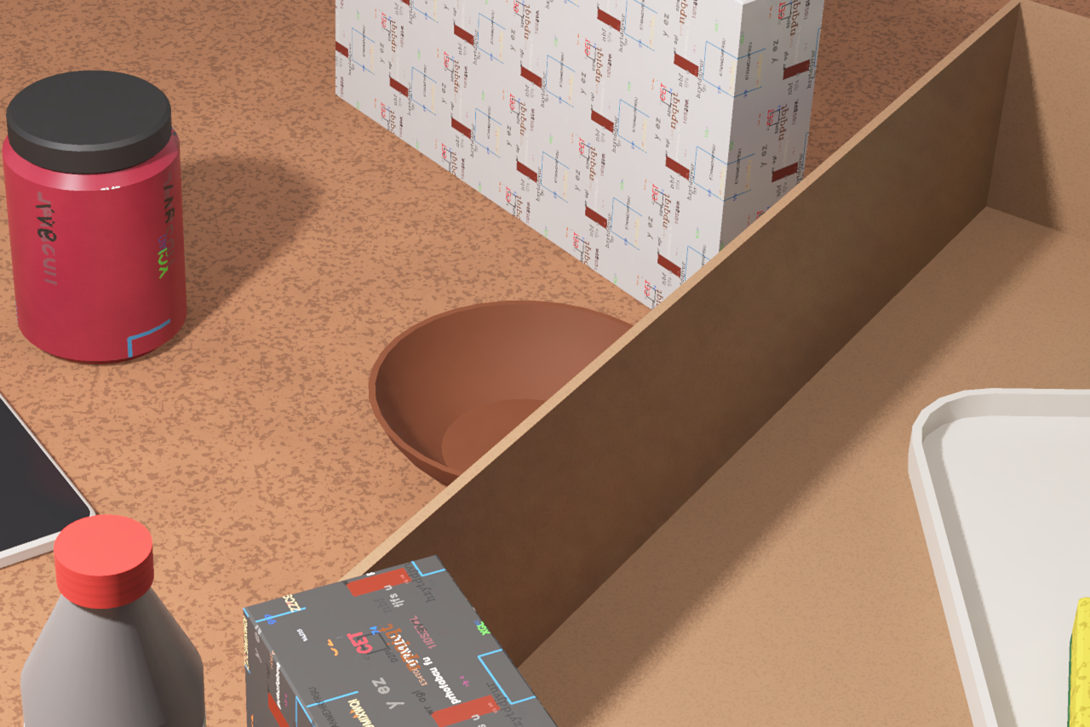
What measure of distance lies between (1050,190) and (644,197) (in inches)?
8.96

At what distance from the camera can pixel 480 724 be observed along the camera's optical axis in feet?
2.213

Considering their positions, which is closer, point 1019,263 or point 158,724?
point 158,724

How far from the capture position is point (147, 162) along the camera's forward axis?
1117 mm

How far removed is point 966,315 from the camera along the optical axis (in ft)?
4.015

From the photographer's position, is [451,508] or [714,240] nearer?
[451,508]

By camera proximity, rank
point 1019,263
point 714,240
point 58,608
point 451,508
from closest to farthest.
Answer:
point 58,608
point 451,508
point 714,240
point 1019,263

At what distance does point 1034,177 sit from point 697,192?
218 millimetres

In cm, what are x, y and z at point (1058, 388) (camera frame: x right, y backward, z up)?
(23.8, -117.6, -1.2)

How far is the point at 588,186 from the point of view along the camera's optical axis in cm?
122.6

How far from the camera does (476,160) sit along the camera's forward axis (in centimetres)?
129.5

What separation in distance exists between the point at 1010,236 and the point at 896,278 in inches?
3.59

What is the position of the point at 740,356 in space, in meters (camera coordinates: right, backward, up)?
(0.084, -1.088, 0.003)

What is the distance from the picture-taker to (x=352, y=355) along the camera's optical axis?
3.867 ft

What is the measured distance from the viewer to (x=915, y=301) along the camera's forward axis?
1232 millimetres

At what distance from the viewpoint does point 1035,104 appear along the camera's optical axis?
126.5cm

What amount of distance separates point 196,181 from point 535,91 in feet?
0.625

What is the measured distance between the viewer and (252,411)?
1139 mm

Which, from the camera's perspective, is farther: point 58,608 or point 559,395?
point 559,395

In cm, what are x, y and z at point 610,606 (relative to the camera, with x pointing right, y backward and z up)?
(2.7, -103.4, -9.9)

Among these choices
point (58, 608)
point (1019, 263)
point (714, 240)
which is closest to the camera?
point (58, 608)

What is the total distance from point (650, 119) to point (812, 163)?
7.75 inches

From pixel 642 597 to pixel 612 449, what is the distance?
0.072m
